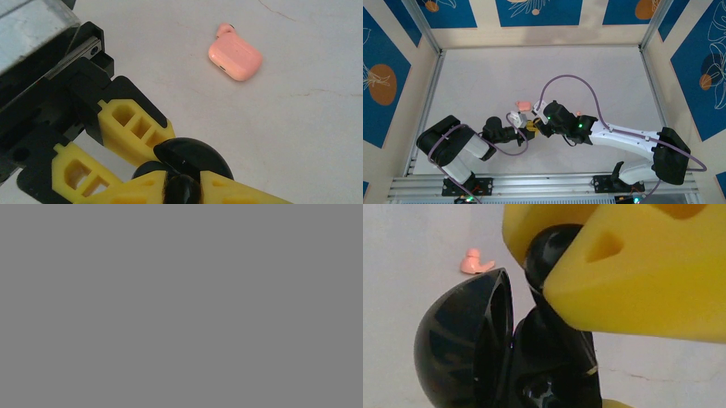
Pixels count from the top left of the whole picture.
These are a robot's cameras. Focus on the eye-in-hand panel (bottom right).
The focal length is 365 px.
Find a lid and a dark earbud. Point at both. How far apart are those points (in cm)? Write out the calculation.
Lid: pixel (460, 352), depth ≈ 6.8 cm
Dark earbud: pixel (555, 255), depth ≈ 6.3 cm
Gap across the image ≈ 2.5 cm
Depth gap = 6.8 − 6.3 = 0.5 cm
Distance = √(gap across the image² + depth gap²) = √(2.5² + 0.5²) = 2.5 cm
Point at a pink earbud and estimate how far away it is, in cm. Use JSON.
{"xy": [474, 261], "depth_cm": 30.5}
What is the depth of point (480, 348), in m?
0.070
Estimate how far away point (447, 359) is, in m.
0.068
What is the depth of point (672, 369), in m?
0.266
